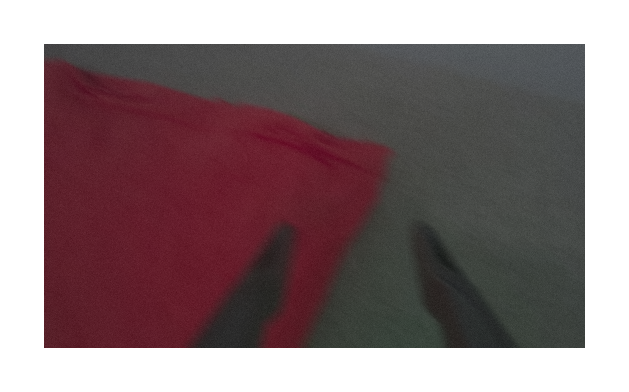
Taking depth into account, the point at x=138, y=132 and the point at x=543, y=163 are 26.9 cm apart.
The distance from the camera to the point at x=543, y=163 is 17.0 cm.
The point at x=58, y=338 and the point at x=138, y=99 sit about 15.4 cm from each other.
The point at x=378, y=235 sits 16.3 cm from the camera.
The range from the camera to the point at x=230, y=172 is 18.4 cm.
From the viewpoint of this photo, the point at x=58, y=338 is 15.6 cm away.
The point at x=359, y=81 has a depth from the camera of 20.7 cm.
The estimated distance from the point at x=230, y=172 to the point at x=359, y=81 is 11.2 cm.
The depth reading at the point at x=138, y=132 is 20.7 cm.
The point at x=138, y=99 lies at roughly 21.9 cm from the camera.
